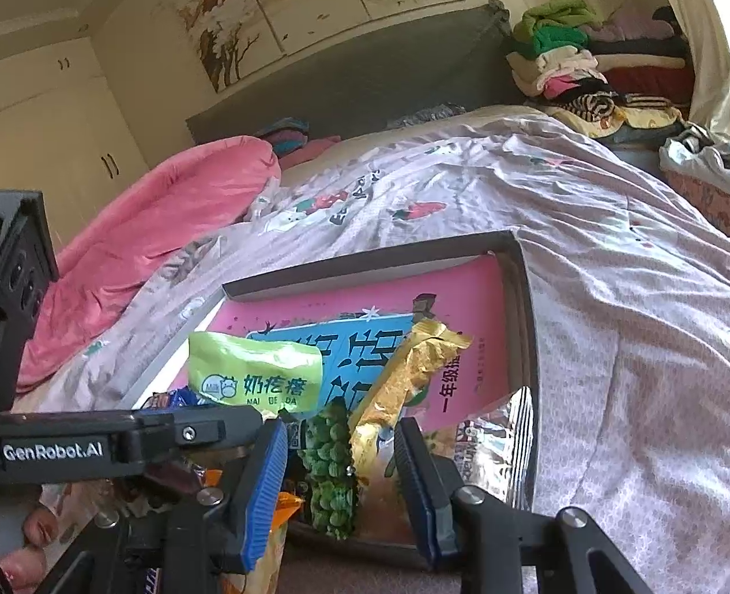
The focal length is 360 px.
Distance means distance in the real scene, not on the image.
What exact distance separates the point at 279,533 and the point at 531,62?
5.898 ft

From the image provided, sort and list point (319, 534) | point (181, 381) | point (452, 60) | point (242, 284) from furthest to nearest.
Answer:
point (452, 60) > point (242, 284) > point (181, 381) > point (319, 534)

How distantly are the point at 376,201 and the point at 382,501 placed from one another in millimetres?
441

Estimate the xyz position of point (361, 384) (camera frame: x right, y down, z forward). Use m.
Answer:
(-0.002, 0.053, 0.212)

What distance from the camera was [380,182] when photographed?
57.2 cm

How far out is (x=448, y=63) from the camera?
1601mm

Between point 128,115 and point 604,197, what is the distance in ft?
10.99

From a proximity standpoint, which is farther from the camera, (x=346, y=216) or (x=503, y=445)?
(x=346, y=216)

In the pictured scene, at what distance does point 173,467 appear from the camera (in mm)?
163

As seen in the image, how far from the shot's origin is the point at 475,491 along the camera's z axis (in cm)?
7.3

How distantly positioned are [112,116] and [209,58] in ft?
3.44

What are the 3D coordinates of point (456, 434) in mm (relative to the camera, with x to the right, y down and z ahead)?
(33, 48, 116)

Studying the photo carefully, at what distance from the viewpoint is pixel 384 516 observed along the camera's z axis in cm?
10.8

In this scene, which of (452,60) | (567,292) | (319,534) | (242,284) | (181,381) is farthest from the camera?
(452,60)

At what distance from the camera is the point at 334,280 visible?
0.33 metres

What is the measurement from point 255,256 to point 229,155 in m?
0.63

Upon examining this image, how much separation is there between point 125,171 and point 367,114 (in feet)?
6.57

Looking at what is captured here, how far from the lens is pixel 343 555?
0.405ft

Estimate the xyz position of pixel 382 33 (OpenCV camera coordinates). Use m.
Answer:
(0.125, -1.514, 1.613)

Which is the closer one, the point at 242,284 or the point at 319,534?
the point at 319,534

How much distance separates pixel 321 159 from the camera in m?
1.51

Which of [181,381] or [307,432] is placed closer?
[307,432]

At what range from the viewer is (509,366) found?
178 millimetres
